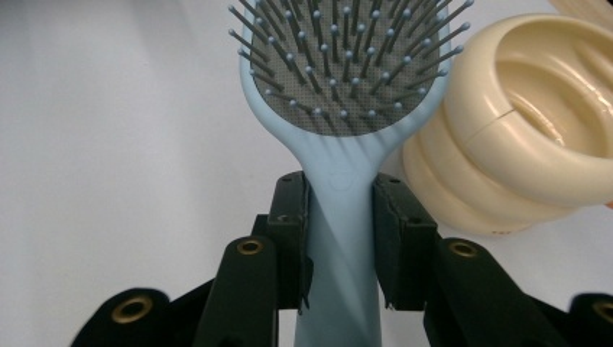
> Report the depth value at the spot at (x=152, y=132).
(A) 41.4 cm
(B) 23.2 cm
(B)
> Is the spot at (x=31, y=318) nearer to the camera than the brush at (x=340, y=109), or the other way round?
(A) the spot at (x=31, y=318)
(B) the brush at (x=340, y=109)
(B)
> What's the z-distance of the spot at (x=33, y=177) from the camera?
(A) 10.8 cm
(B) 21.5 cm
(B)
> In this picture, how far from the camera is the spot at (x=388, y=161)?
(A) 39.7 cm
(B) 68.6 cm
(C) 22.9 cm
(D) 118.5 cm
(C)
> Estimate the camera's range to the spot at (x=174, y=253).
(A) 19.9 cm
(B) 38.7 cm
(A)
